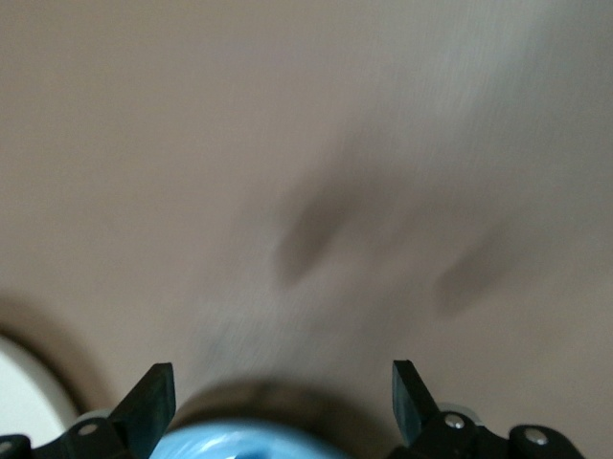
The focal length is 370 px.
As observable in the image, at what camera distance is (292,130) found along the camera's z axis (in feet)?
0.60

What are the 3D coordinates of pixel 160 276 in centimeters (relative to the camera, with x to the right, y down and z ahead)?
(-8.8, 2.7, 22.0)

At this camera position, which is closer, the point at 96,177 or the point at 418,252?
the point at 418,252

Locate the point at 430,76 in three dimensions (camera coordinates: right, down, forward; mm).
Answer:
(54, -69, 163)

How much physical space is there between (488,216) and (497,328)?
5.5 cm

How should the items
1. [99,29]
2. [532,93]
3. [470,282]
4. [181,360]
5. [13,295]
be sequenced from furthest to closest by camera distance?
1. [13,295]
2. [181,360]
3. [99,29]
4. [470,282]
5. [532,93]

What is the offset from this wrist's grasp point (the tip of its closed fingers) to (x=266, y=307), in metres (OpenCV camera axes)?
(-0.012, -0.017, 0.042)

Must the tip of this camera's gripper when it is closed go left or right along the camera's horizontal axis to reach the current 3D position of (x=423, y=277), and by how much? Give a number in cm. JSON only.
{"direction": "right", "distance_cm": 6.7}

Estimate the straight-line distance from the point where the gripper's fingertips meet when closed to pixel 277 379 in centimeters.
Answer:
5.7

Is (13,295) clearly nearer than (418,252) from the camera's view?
No

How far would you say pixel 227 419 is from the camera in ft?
0.75

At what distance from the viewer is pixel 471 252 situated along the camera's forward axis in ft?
0.57

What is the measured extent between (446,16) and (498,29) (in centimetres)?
2.2

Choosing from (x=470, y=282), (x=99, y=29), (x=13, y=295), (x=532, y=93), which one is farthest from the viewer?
(x=13, y=295)

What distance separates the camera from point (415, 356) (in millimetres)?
190

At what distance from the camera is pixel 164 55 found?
0.629 ft

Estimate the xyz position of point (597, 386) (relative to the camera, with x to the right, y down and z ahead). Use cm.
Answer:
(13.4, 7.3, 17.1)

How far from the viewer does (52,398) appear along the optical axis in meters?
0.24

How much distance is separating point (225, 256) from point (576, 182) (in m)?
0.17

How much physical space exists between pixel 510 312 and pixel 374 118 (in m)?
0.11

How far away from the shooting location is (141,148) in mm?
206

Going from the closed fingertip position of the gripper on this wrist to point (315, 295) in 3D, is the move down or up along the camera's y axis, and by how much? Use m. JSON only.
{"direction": "up", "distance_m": 0.025}

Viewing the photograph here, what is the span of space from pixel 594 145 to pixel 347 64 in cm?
11.1

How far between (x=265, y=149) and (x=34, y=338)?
21.8 cm

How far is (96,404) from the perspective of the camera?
254mm

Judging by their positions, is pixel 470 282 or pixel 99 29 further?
pixel 99 29

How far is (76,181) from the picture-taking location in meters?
0.22
